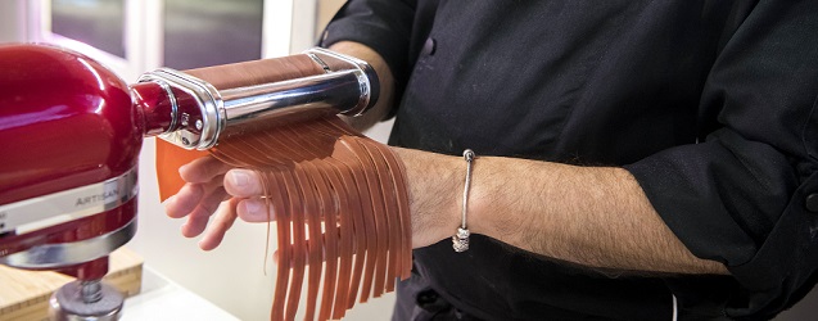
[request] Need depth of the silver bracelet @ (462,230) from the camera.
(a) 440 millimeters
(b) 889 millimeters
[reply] b
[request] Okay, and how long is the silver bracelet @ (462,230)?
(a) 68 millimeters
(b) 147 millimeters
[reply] a
